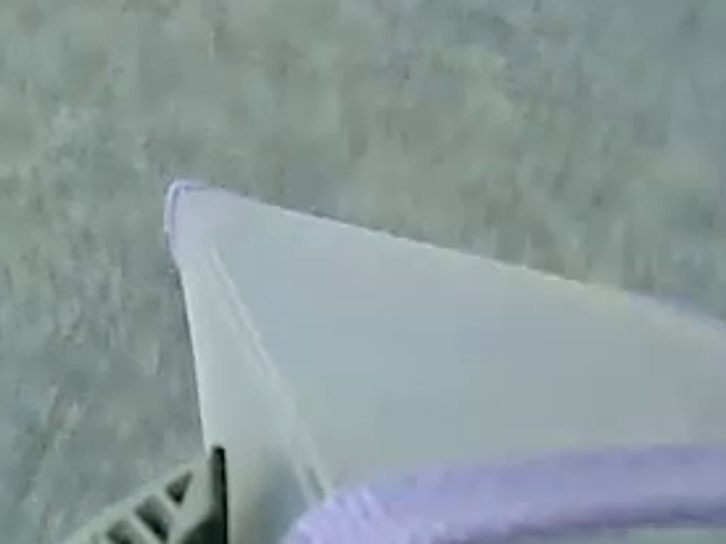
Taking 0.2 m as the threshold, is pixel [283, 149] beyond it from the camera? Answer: yes
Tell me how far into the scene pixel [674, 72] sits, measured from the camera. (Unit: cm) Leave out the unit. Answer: 37.9
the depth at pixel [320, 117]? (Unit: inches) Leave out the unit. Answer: 13.7
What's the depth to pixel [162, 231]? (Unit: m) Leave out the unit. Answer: 0.319
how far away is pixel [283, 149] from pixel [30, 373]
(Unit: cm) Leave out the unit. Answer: 9.7
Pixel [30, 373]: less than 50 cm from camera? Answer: yes
